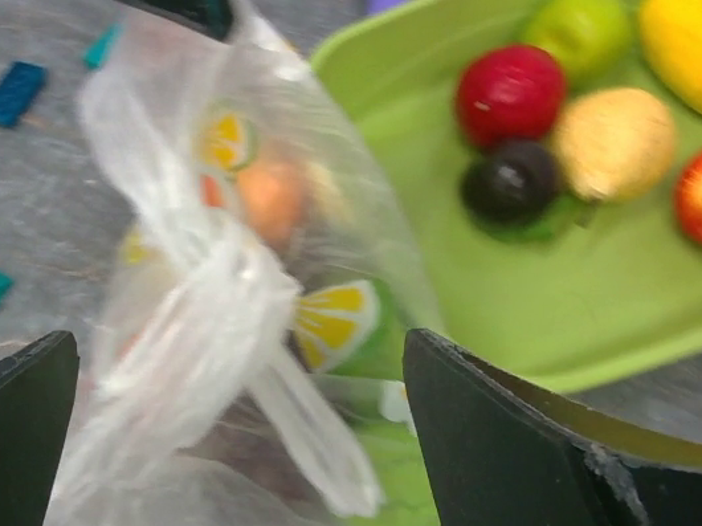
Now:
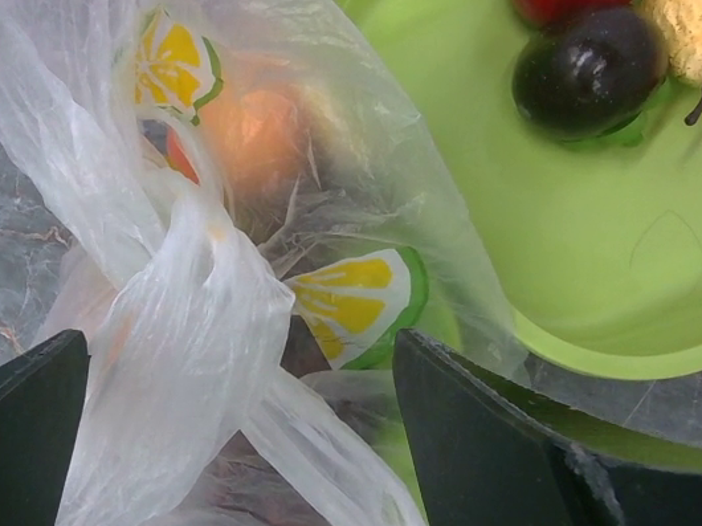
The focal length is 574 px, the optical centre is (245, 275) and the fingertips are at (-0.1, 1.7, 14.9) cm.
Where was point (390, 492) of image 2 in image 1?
[355, 457]
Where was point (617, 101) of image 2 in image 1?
[531, 206]
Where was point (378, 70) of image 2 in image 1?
[365, 155]
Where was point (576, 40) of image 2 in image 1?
[503, 161]
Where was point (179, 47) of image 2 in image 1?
[228, 129]
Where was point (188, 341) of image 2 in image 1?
[226, 314]
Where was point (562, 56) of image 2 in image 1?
[493, 171]
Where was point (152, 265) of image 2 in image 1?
[209, 259]
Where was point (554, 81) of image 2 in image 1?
[487, 188]
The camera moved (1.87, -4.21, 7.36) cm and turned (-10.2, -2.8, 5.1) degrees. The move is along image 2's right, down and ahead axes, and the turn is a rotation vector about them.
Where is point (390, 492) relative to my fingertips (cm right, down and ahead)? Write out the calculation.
Same point in image 1: (355, 457)
Lens distortion: small
Corrected for the turn = (355, 457) rotated by (10.2, 2.8, -5.1) degrees = (391, 340)
Disparity in y = 340 - 492 = -152 px
Pixels from centre = 340 - 275 = 65 px
Depth = (focal length * move down - pixels from centre * move ahead) / disparity = (574 * (-4.21) - 65 * 7.36) / (-152) = (-2416.54 - 478.4) / (-152) = -2894.94 / (-152) = 19.0 cm
Right of the camera = (x - centre x) * depth / focal length = (390 - 245) * 19.0 / 574 = 4.8 cm
Down from the camera = (y - centre y) * depth / focal length = (492 - 275) * 19.0 / 574 = 7.2 cm
From the fingertips = (right, down, depth) - fingertips = (4.8, 7.2, 19.0) - (-0.1, 1.7, 14.9) = (4.9, 5.5, 4.1) cm
Between the fingers? no
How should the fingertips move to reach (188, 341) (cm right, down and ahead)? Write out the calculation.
Same point in image 1: (226, 314)
Lens distortion: small
Corrected for the turn = (226, 314) rotated by (10.2, 2.8, -5.1) degrees = (253, 212)
Disparity in y = 212 - 341 = -129 px
Pixels from centre = 212 - 275 = -63 px
Depth = (focal length * move down - pixels from centre * move ahead) / disparity = (574 * (-4.21) - (-63) * 7.36) / (-129) = (-2416.54 - (-463.68)) / (-129) = -1952.86 / (-129) = 15.1 cm
Right of the camera = (x - centre x) * depth / focal length = (188 - 245) * 15.1 / 574 = -1.5 cm
Down from the camera = (y - centre y) * depth / focal length = (341 - 275) * 15.1 / 574 = 1.7 cm
From the fingertips = (right, down, depth) - fingertips = (-1.5, 1.7, 15.1) - (-0.1, 1.7, 14.9) = (-1.4, 0.0, 0.2) cm
Between the fingers? yes
